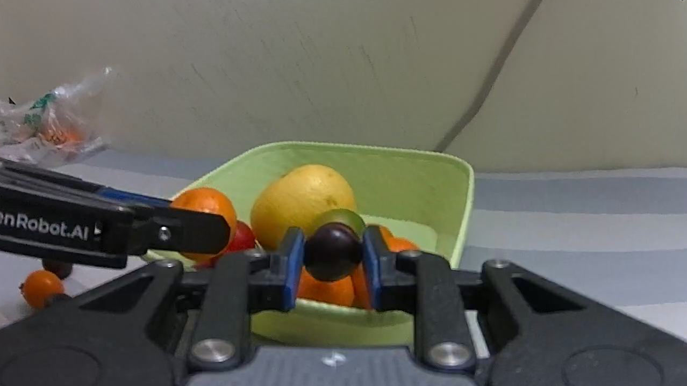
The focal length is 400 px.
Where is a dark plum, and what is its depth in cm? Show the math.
Position in the image: (333, 250)
Edges: (310, 274), (354, 231)
Apparent span = sqrt((354 - 310)**2 + (274 - 231)**2) = 62 px
True span ~ 2.2 cm
Depth = focal length * true span / apparent span = 400 * 2.2 / 62 = 14.2 cm
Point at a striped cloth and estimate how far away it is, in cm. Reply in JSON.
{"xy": [609, 242], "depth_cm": 23.0}
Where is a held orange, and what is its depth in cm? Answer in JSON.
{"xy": [206, 199], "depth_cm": 19.1}
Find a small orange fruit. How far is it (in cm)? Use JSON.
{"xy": [42, 287], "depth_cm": 19.7}
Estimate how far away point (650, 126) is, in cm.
31.2
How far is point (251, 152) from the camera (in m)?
0.31
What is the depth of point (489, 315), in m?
0.08
